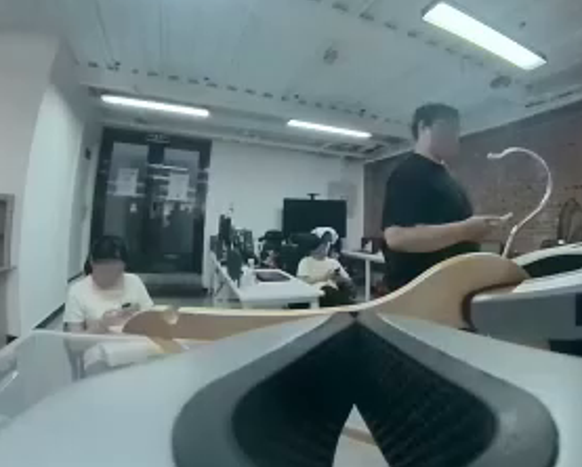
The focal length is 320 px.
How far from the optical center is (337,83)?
11.064ft

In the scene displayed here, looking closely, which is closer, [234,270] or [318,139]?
[234,270]

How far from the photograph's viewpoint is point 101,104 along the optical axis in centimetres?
413.8

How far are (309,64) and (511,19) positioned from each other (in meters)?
2.002

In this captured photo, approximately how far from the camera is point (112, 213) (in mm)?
5086

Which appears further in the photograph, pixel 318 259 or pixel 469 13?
pixel 318 259

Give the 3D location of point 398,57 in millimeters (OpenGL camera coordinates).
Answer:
(1026, 1698, -2644)

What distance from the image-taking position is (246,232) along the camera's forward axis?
3.426 m

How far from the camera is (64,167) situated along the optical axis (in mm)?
3426

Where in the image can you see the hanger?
[444,287]

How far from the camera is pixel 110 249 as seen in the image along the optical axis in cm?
150.4

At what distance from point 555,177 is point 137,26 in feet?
14.655

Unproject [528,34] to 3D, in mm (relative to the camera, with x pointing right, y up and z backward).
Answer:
(2044, 1645, -1891)

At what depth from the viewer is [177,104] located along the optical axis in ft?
10.567

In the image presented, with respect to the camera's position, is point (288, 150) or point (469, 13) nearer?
point (469, 13)

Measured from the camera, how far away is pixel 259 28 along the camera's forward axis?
2.377 meters

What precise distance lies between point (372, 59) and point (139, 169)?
4.144 meters

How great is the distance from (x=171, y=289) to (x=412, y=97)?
468.3 cm
